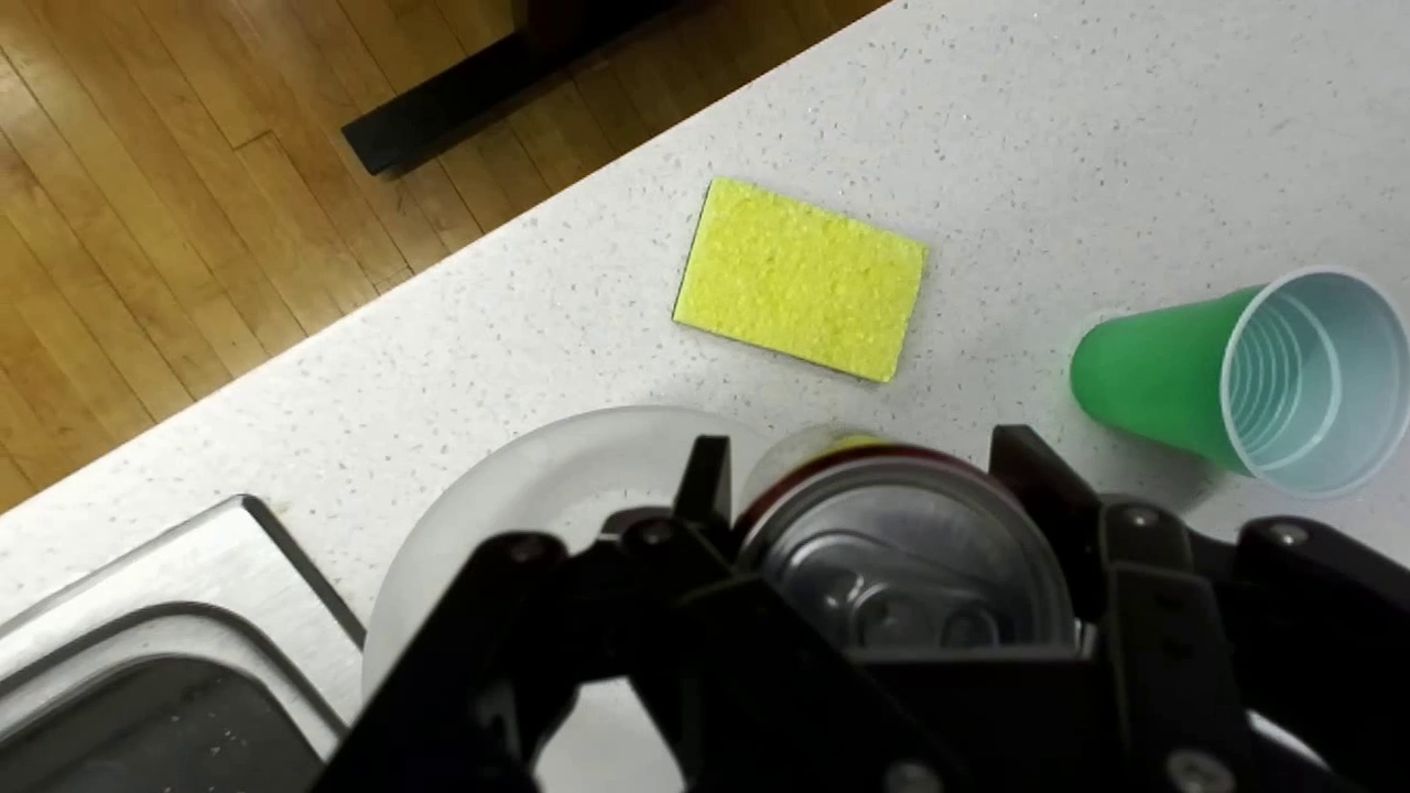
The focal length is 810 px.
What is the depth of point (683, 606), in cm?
10.1
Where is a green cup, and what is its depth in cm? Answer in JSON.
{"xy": [1256, 376], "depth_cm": 36.2}
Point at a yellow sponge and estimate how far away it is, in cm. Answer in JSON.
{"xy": [800, 284], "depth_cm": 38.2}
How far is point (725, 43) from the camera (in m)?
1.23
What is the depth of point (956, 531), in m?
0.13
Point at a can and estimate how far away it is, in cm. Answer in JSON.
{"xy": [893, 541], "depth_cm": 12.7}
